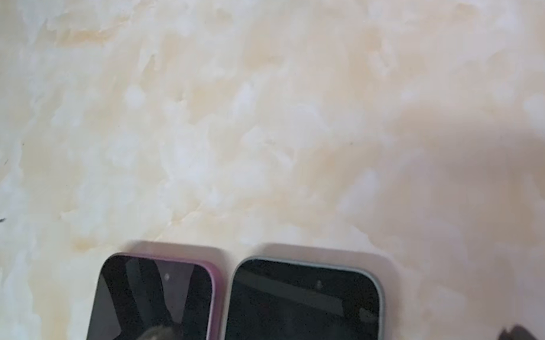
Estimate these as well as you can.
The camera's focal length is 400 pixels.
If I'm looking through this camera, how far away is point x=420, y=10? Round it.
0.19 m
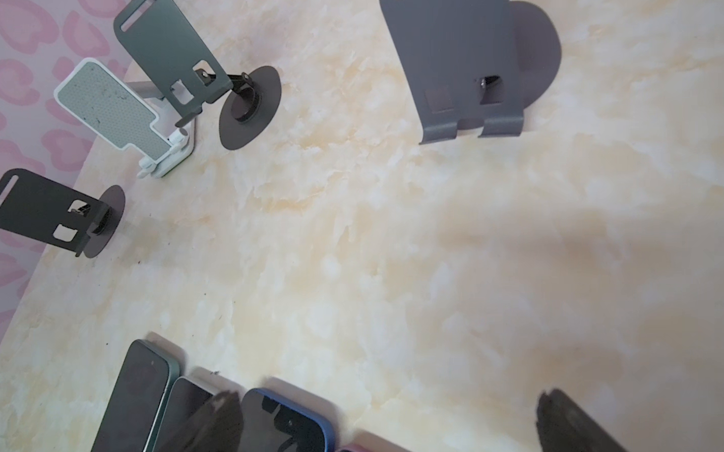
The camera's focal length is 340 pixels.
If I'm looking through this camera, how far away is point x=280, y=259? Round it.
0.25 m
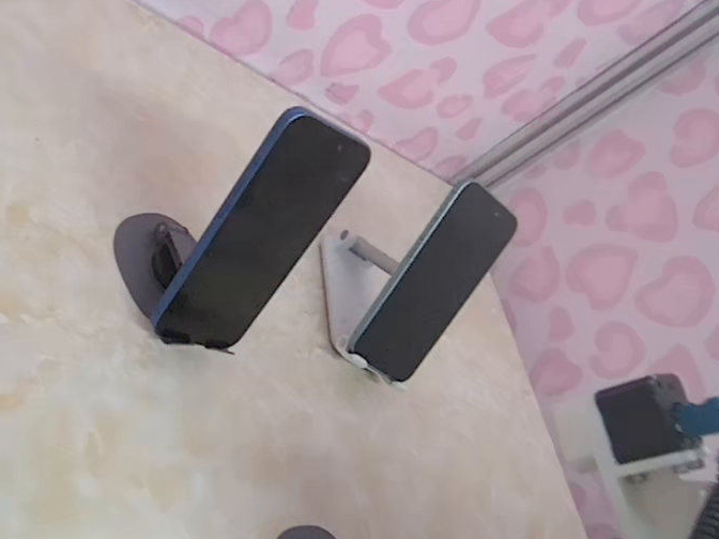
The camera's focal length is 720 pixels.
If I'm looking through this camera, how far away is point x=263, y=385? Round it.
0.48 m
